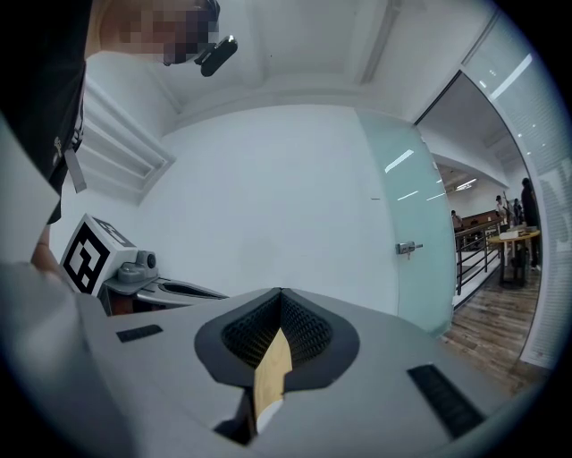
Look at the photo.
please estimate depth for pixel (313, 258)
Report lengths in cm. approximately 90.0 cm
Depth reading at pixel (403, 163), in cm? approximately 91.0 cm
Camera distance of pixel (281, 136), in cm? approximately 104.6 cm
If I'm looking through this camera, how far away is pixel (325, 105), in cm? approximately 110.2 cm
